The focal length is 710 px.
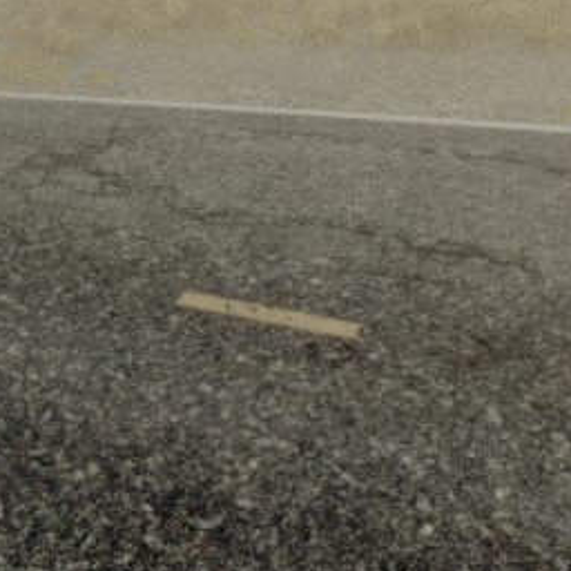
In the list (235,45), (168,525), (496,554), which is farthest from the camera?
(235,45)

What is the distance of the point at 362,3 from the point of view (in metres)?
11.2

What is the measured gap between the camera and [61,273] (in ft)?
22.6

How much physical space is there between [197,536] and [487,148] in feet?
17.1

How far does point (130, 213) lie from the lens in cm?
755

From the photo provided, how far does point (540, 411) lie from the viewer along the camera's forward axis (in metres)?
5.27

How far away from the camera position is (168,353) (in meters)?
5.97

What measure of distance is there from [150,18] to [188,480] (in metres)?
9.00

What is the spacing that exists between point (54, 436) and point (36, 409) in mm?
341

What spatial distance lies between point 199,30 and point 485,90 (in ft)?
16.8

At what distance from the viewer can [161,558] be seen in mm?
4705

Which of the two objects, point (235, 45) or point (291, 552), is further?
point (235, 45)

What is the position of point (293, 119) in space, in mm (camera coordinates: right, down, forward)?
(58, -2097, 8873)

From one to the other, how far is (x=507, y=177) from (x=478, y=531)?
394 cm

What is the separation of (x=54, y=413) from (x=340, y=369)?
7.53ft

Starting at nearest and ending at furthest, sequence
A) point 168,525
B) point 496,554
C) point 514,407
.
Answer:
point 496,554, point 168,525, point 514,407

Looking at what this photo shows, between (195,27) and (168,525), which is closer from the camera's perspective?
(168,525)

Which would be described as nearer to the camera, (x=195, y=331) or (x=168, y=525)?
(x=168, y=525)

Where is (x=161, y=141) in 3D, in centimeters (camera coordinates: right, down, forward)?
(-158, -182, 872)

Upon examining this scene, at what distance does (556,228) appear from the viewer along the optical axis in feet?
22.1

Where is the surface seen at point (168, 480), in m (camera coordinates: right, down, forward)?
(-0.86, 1.37, 5.10)

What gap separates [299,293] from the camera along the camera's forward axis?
6.37 meters

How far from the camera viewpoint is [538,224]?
22.3ft
